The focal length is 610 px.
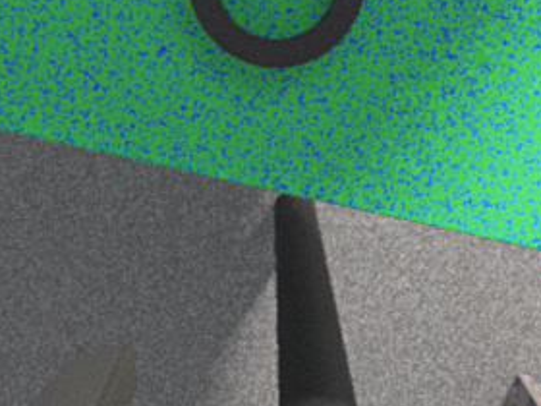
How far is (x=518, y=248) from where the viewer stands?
53.99 inches

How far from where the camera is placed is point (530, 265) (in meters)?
1.386

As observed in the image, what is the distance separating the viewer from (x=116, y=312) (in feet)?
4.661

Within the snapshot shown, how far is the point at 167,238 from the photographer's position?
136.1 cm

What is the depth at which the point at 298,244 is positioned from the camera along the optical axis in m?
1.042

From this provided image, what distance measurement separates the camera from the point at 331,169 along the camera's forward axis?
0.422 meters

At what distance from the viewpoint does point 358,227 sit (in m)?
1.353

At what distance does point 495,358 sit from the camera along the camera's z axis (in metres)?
1.466
